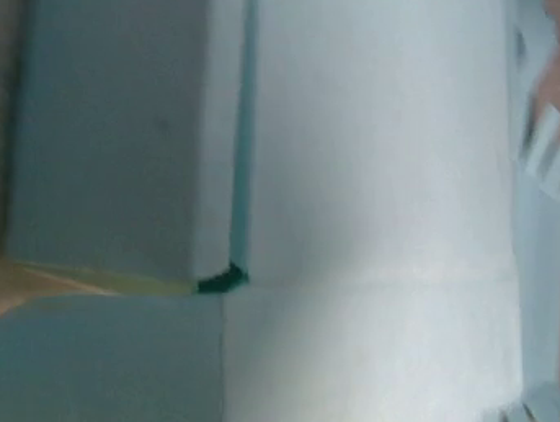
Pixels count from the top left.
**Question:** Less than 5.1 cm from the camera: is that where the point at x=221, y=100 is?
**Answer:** no

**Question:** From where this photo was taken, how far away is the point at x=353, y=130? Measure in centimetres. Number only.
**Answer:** 11.1

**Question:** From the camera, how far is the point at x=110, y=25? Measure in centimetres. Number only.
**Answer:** 9.3

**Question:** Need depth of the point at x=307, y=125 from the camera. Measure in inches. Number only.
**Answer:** 3.9

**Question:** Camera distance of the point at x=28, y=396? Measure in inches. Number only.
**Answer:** 3.2

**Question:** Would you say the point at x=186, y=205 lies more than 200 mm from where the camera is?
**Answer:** no

